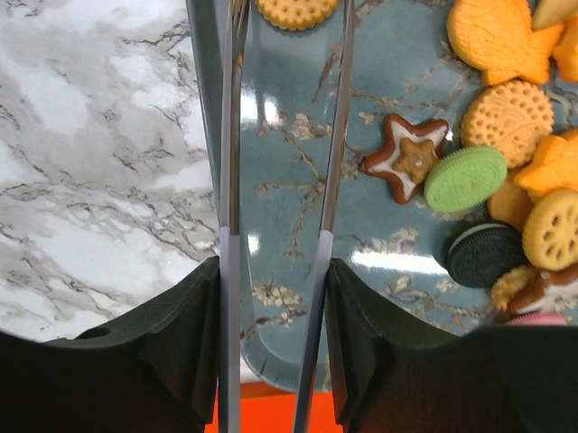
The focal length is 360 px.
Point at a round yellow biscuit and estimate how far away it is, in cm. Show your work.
Location: (551, 229)
Endpoints: (550, 193), (550, 270)
Span in the image = 270 - 193 = 77 px
Actual span: about 4.2 cm
Depth = focal length * actual span / span in the image = 360 * 4.2 / 77 = 19.6 cm
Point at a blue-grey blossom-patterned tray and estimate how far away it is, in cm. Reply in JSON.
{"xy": [408, 72], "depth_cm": 19.5}
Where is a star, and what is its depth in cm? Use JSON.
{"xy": [412, 149], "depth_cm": 19.0}
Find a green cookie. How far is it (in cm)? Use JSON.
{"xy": [472, 173], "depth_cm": 18.5}
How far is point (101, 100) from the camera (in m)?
0.203
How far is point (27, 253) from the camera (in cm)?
22.9
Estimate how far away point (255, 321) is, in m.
0.240
